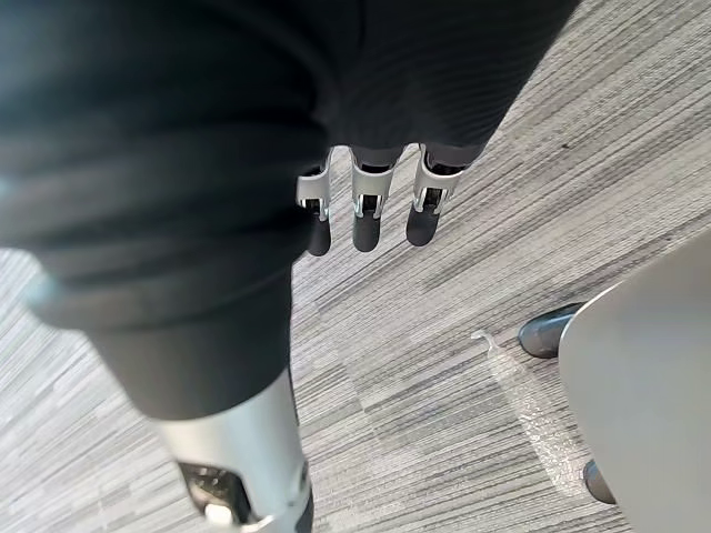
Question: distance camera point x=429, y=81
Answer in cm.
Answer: 6.6 cm

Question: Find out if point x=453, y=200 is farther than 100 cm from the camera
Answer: no

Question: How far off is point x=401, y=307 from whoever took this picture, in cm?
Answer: 64.2 cm

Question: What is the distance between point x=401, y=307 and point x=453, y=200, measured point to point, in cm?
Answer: 21.7 cm

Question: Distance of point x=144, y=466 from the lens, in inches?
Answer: 38.0 in

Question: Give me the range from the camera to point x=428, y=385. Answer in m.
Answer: 0.613 m

